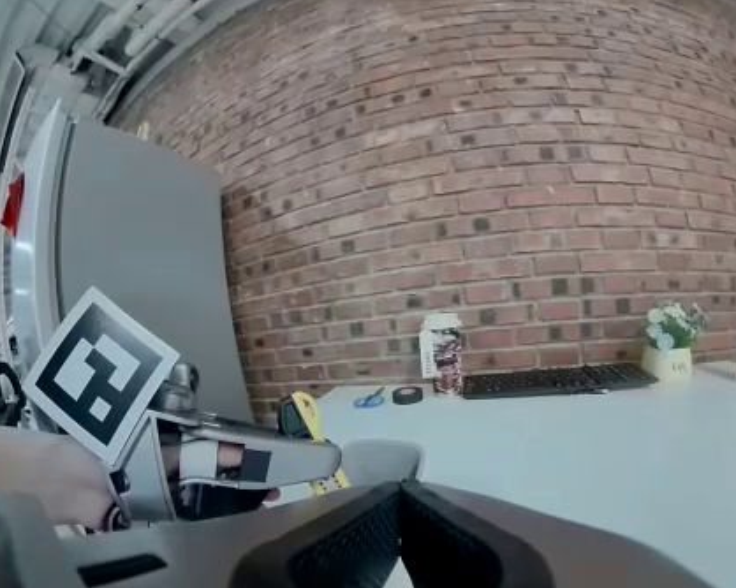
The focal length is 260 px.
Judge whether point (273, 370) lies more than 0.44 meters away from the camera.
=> Yes.
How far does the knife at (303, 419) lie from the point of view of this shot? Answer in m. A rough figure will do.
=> 0.18 meters.
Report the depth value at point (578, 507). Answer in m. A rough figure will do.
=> 0.17 meters.
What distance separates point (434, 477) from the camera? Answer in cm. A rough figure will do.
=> 28 centimeters.
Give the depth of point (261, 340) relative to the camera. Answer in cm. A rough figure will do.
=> 86 centimeters.
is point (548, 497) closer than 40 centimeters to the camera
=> Yes.
